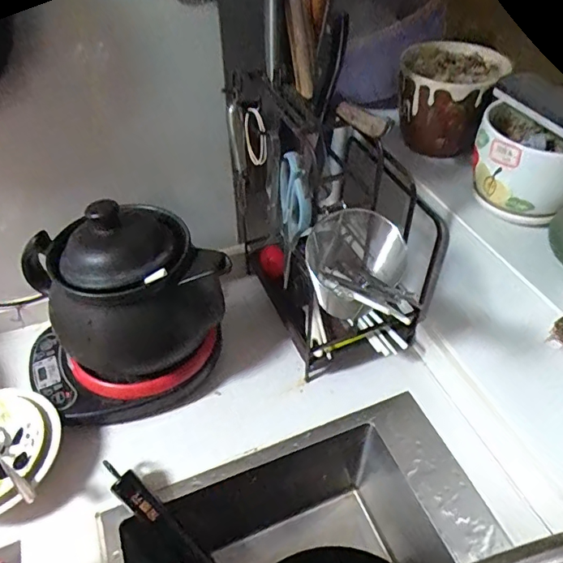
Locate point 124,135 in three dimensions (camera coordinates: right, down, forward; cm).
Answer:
(-24.0, -22.3, 74.2)

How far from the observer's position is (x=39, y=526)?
0.572 m

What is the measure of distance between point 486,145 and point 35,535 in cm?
68.5

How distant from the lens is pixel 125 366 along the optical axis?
0.630 metres

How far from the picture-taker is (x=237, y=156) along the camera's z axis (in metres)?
0.681

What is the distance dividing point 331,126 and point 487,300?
0.328 m

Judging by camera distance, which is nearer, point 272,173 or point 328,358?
point 272,173

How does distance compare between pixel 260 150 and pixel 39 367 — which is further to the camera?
pixel 39 367

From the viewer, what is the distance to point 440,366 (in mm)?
727

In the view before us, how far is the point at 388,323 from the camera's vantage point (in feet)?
2.323

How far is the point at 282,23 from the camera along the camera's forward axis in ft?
1.677

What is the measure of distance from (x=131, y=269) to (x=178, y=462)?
263 mm

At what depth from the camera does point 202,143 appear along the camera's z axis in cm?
101.5

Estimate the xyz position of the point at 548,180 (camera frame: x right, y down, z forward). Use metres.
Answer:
(0.290, -0.110, 0.527)

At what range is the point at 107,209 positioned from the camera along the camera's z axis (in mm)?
562

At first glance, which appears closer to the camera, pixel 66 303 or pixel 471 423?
pixel 66 303

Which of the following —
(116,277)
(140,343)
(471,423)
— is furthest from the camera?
(471,423)

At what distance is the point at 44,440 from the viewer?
60.4 cm

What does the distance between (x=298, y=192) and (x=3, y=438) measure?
1.605 feet

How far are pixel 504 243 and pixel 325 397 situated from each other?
0.313m

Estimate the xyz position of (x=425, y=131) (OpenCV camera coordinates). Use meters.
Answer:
(0.193, -0.202, 0.650)

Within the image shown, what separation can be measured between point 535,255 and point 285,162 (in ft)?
1.142

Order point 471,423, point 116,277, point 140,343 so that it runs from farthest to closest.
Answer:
point 471,423
point 140,343
point 116,277
